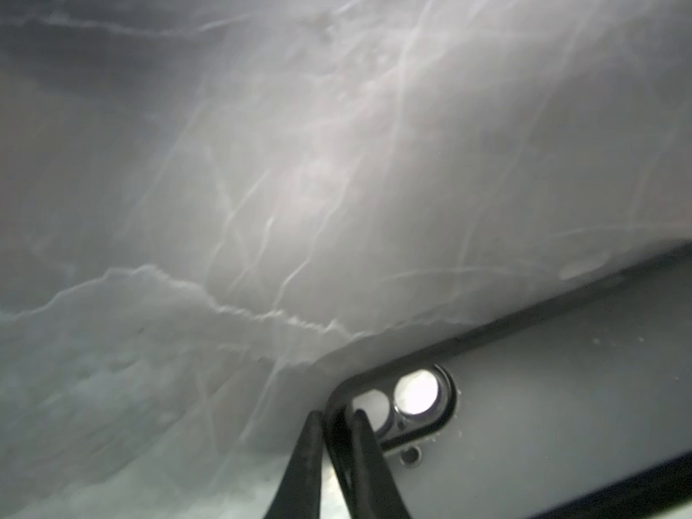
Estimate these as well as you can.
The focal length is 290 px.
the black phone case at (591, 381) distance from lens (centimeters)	10.0
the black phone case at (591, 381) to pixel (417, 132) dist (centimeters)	9.8
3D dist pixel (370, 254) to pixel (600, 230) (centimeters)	7.9
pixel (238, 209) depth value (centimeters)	9.2
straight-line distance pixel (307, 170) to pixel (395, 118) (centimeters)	3.2
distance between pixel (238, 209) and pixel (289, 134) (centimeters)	2.7
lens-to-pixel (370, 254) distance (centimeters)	9.6
